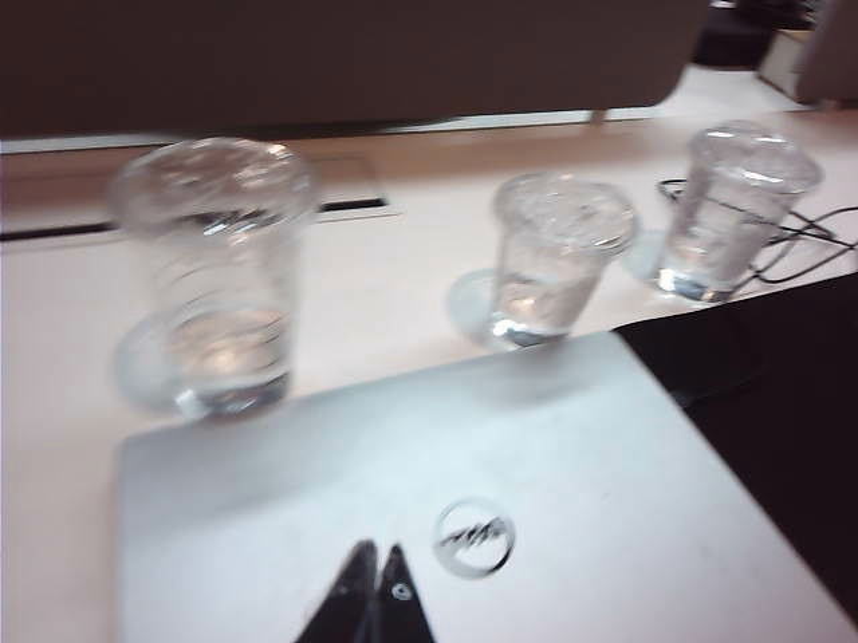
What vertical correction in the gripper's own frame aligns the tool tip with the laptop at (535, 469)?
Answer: 161 millimeters down
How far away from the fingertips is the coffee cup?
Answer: 299 millimeters
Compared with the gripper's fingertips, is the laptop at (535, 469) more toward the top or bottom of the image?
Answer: top
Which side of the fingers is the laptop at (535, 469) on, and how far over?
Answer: 61 millimeters right
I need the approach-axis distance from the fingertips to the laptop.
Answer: 198 millimeters
